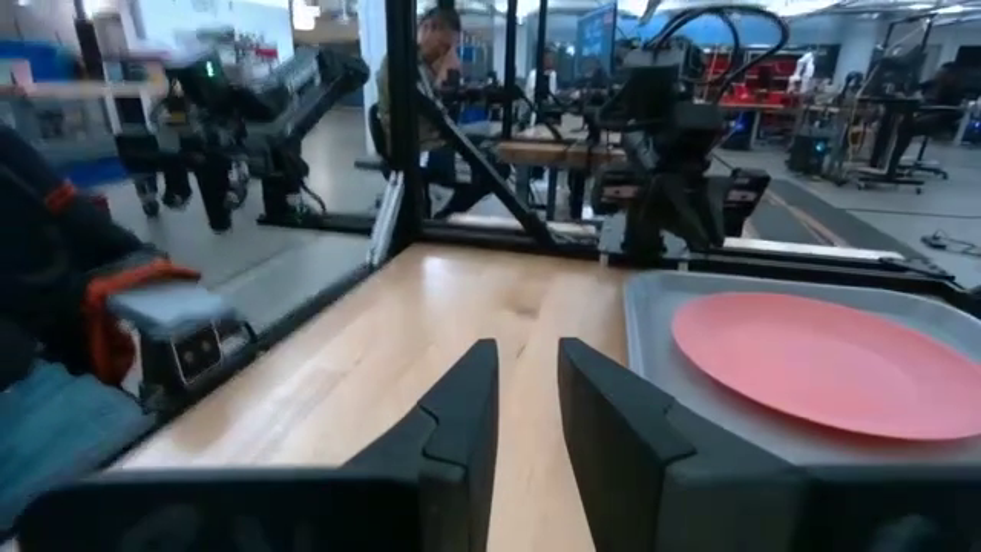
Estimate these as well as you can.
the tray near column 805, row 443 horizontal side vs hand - right
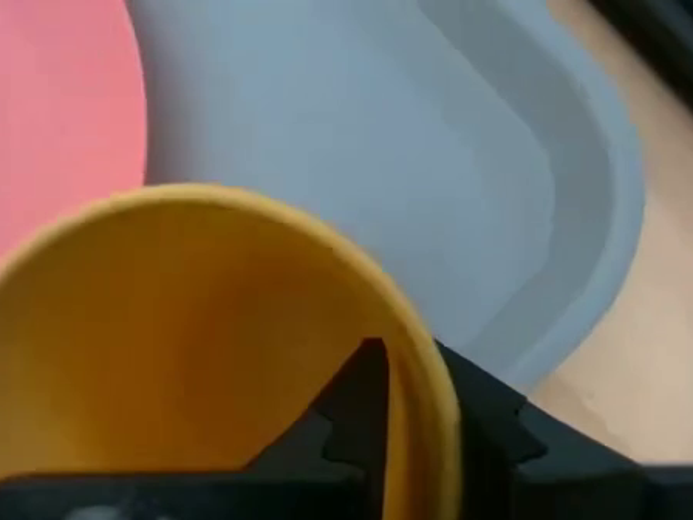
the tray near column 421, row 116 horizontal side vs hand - right
